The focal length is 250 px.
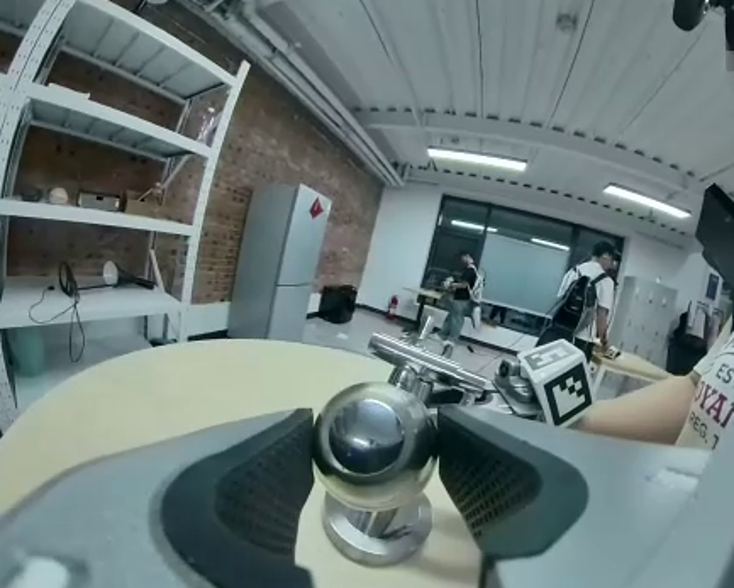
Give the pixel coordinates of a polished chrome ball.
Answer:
(373, 438)

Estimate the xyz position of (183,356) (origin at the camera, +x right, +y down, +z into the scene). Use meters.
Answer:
(-0.459, 0.160, 0.556)

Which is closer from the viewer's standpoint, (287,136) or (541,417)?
(541,417)

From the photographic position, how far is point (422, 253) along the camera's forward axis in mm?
4593

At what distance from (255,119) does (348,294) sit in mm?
2500

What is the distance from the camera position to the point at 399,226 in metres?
4.70

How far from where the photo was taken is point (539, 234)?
4.04 m

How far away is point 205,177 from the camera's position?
1107 mm

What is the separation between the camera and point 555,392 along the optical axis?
0.674 ft

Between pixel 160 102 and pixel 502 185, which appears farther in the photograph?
pixel 502 185

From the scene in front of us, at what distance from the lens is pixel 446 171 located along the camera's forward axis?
13.839ft

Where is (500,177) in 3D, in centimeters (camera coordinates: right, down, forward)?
(223.1, -194.8, 373.8)

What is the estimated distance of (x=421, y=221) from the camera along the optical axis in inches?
179.75

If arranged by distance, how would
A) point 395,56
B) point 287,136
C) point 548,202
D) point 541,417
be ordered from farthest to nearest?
point 548,202 > point 287,136 > point 395,56 > point 541,417

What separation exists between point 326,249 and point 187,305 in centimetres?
246.1

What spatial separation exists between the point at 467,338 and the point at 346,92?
4218 mm

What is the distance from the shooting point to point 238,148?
6.011 ft

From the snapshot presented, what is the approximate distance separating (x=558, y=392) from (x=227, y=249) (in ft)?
7.87
